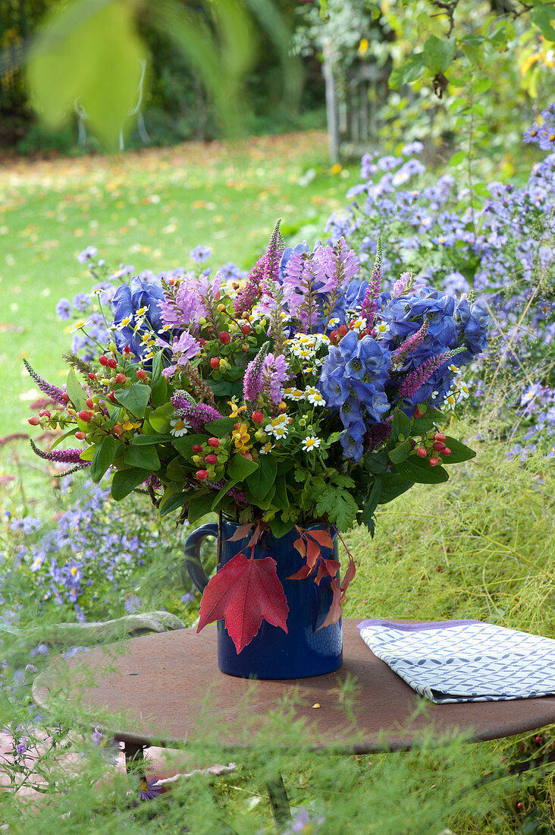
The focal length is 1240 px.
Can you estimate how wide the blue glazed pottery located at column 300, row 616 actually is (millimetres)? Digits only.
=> 154
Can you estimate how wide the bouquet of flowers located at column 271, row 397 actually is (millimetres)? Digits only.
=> 466
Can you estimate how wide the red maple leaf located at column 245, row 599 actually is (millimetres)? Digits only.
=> 100
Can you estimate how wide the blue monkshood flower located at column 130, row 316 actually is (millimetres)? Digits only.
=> 55
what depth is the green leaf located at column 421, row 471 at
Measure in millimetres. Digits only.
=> 1280
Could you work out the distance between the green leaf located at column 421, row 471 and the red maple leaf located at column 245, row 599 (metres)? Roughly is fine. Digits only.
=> 0.22
